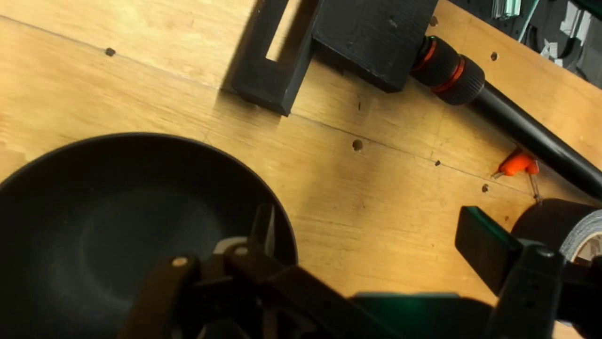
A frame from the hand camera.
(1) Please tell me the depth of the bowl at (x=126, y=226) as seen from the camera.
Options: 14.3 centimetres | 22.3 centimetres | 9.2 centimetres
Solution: 22.3 centimetres
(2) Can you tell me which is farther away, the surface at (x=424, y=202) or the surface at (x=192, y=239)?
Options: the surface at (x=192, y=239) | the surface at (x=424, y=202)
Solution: the surface at (x=424, y=202)
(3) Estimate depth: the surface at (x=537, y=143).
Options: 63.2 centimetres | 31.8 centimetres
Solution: 31.8 centimetres
